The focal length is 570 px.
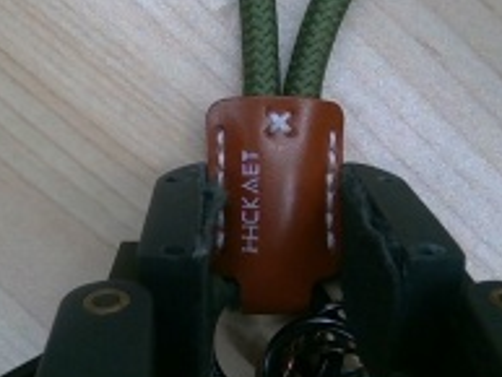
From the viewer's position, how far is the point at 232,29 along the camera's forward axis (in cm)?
11.2

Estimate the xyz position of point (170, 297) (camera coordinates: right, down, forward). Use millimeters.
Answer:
(-10, 14, 73)

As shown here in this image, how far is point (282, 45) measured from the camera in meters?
0.113

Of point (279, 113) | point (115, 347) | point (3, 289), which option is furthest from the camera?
point (3, 289)

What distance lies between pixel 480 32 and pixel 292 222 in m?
0.059

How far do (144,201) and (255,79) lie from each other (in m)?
0.037

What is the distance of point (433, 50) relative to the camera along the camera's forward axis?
113mm

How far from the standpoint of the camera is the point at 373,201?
0.082 metres

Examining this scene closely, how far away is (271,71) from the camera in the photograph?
0.088 meters

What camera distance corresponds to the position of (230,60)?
11.2 centimetres

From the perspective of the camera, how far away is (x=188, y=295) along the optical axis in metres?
0.073

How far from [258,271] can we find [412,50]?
57 mm

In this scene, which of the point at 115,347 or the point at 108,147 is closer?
the point at 115,347

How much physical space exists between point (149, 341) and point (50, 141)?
0.061 metres

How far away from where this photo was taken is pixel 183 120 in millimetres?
111

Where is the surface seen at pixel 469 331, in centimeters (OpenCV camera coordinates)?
(2.6, 1.7, 6.9)

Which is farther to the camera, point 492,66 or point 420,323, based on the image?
point 492,66
